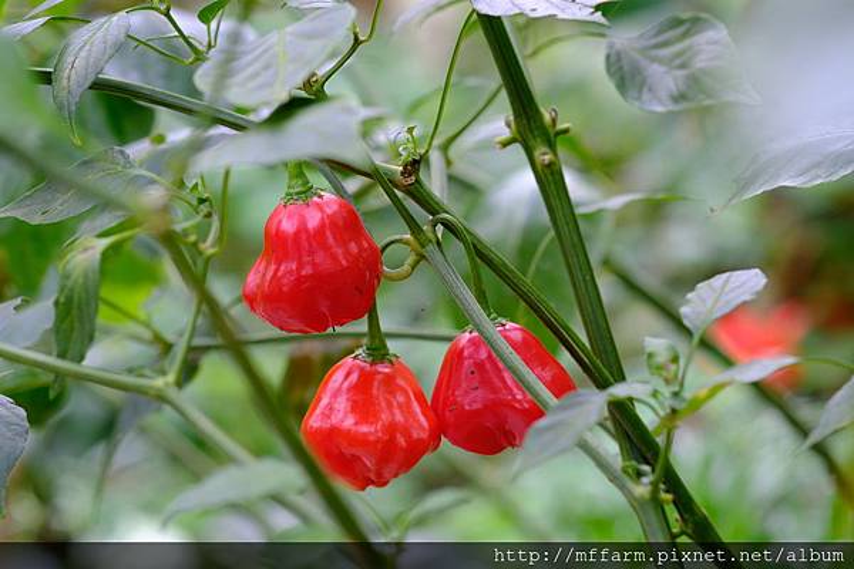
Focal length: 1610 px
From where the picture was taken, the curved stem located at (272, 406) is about 41.1 centimetres away.
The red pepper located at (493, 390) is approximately 4.4 centimetres in width.
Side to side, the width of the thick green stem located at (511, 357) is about 0.5 centimetres.
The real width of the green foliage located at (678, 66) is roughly 3.5 centimetres.
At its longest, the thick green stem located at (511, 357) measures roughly 14.4 centimetres.
